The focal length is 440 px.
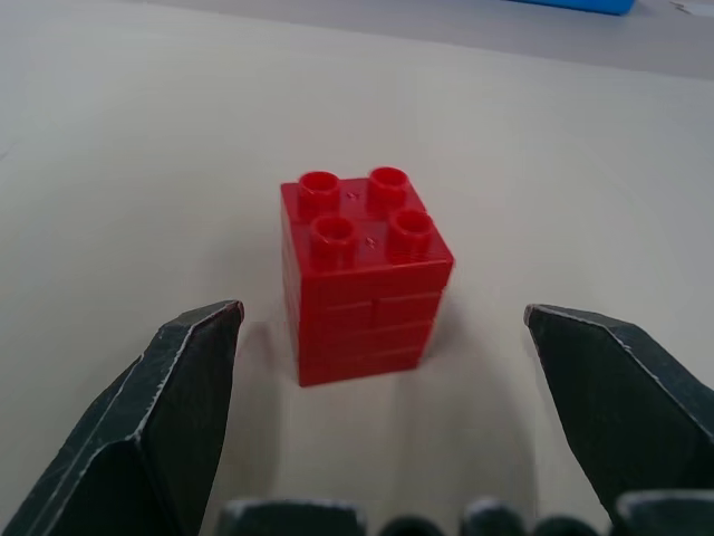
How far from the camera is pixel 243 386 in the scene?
0.11 meters

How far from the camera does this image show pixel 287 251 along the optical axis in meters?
0.10

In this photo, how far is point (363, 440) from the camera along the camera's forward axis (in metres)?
0.10

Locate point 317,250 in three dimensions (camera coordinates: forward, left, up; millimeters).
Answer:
(85, 7, 4)

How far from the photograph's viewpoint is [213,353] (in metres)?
0.08

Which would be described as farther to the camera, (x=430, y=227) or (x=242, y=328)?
(x=242, y=328)

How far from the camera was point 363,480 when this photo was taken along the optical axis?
93mm

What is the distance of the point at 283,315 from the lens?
0.12 meters

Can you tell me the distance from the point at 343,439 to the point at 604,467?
5.1 cm

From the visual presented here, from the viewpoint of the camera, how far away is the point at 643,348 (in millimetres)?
68

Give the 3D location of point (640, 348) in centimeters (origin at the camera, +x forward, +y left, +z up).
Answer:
(6.8, -4.5, -1.2)

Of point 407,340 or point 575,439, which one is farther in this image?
point 407,340

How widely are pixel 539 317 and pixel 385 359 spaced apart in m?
0.04

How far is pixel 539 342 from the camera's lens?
3.72 inches

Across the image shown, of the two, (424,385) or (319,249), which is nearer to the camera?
(319,249)

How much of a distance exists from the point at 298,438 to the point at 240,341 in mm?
31

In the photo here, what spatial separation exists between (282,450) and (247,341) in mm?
31

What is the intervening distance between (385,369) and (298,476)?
1.31 inches

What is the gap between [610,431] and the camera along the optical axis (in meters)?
0.07

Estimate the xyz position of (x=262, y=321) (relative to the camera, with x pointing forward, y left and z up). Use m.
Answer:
(0.119, 0.024, -0.014)

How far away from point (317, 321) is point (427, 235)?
2.9 cm
